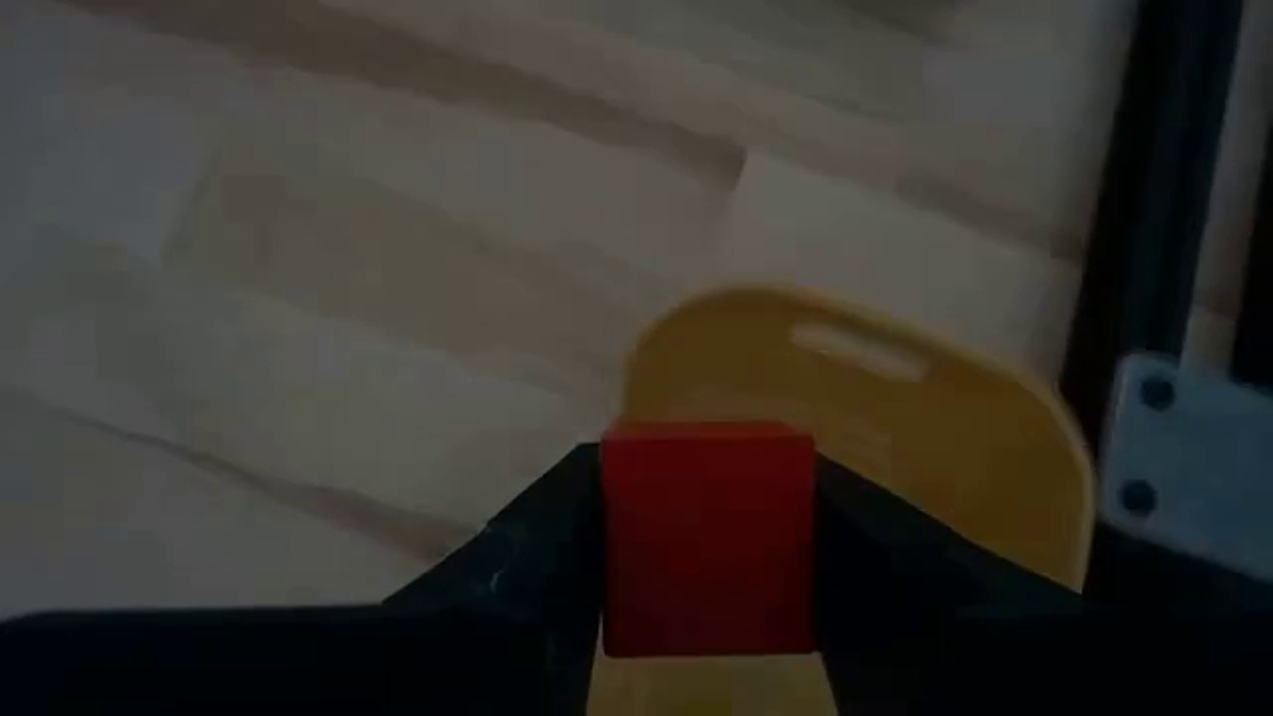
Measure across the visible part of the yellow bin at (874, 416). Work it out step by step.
True size ≈ 10.2 cm
Opposite edges: (649, 328), (1092, 495)
Apparent size = √((1092 − 649)² + (495 − 328)²) = 473 px
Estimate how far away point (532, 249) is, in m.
0.194
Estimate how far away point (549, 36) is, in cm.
20.4
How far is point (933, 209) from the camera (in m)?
0.207
